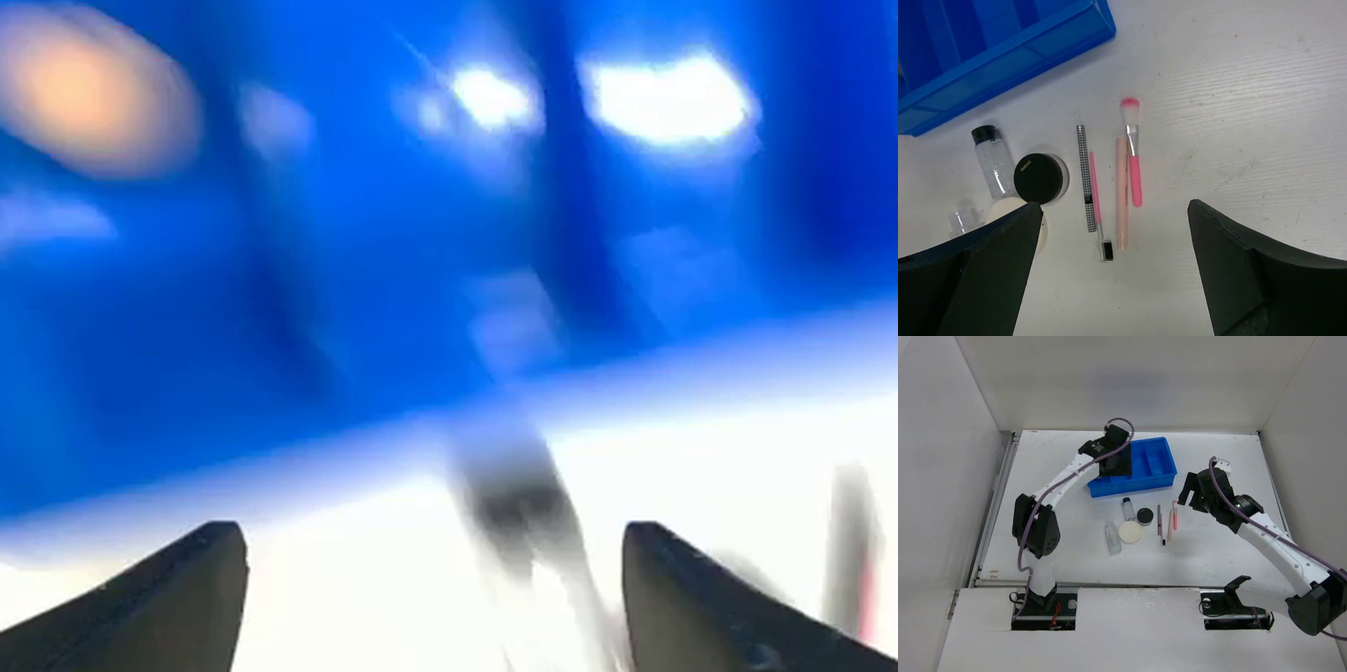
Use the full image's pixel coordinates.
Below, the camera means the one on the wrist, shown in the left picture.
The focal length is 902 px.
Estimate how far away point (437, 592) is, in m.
0.313
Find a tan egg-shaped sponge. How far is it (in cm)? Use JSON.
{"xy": [81, 85], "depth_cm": 24.9}
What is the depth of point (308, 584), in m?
0.308
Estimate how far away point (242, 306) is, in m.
0.276
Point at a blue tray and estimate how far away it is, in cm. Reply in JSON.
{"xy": [685, 223], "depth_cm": 28.6}
